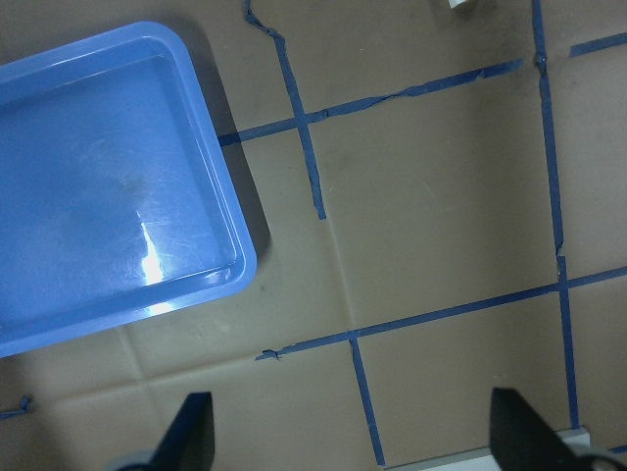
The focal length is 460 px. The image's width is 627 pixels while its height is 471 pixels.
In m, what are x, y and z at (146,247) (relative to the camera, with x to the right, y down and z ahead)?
(-0.177, 0.013, 0.478)

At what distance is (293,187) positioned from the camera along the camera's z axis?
46.4 centimetres

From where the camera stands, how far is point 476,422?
0.547 meters

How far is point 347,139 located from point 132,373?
355 mm

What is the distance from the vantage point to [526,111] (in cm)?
44.8

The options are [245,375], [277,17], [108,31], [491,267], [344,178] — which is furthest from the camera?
[245,375]

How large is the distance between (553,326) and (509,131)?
22.7 centimetres

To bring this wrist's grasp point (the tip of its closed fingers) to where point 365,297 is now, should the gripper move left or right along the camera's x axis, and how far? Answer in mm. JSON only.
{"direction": "right", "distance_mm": 43}

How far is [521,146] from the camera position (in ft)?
1.499

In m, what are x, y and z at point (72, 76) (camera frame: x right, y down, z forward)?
(-0.226, -0.148, 0.423)

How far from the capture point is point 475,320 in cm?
50.9

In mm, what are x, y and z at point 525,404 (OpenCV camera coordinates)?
(61, 49, 132)

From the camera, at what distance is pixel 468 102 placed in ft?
1.457

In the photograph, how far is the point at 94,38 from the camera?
0.394 metres

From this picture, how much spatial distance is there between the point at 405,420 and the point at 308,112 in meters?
0.373

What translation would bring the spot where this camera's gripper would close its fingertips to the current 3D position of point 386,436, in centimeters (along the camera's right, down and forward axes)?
(7.4, 18.4, 39.0)

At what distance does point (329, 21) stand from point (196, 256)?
267mm

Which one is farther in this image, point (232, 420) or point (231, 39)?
point (232, 420)

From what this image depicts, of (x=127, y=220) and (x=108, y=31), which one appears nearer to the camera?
(x=108, y=31)

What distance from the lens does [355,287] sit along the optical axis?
0.496 meters

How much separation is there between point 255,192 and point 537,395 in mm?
406

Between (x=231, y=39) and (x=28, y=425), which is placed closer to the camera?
(x=231, y=39)

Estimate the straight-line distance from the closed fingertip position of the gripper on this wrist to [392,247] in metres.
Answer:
0.334

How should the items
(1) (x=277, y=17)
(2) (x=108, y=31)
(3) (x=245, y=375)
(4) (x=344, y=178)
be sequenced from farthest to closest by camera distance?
(3) (x=245, y=375)
(4) (x=344, y=178)
(1) (x=277, y=17)
(2) (x=108, y=31)

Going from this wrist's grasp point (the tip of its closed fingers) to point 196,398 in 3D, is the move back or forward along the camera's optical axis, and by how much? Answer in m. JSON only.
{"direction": "back", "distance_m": 0.022}

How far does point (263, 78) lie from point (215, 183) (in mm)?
112

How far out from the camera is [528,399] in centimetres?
54.0
